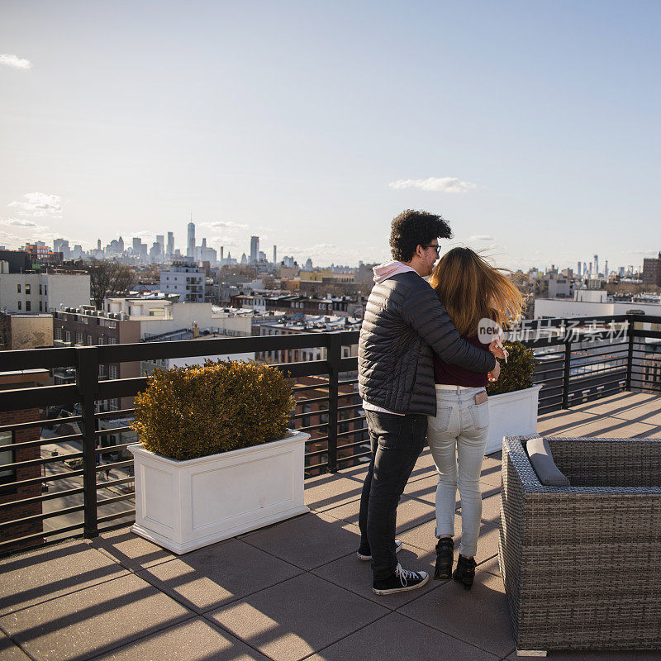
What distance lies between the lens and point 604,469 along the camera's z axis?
2535 millimetres

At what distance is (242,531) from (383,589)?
95cm

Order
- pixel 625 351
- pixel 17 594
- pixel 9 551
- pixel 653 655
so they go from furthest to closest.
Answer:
1. pixel 625 351
2. pixel 9 551
3. pixel 17 594
4. pixel 653 655

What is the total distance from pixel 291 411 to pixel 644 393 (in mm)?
6167

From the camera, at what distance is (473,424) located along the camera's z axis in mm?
2357

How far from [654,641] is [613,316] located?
5.99 meters

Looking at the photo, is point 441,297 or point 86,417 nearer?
point 441,297

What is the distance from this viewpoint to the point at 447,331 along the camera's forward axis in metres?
2.19

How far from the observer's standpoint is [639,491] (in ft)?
6.55

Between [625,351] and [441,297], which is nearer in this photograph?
[441,297]

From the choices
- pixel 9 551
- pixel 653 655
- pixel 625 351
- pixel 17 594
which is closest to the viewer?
pixel 653 655

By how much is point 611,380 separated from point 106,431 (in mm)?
7229

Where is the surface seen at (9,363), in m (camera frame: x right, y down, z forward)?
(-1.49, 0.15, 2.65)

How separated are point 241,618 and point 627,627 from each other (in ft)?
4.66

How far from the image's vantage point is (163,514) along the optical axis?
2930mm

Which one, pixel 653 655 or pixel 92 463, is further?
pixel 92 463

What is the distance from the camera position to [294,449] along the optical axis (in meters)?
3.32

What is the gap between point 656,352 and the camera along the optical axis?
24.7 feet

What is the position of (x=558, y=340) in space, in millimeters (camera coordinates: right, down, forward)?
(2510, 104, 6266)

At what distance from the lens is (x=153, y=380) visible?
3.02 m

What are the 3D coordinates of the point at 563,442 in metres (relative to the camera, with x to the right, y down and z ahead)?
(1.03, 0.50, 2.53)

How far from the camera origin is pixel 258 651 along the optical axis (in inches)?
80.0

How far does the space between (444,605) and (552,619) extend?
0.49m
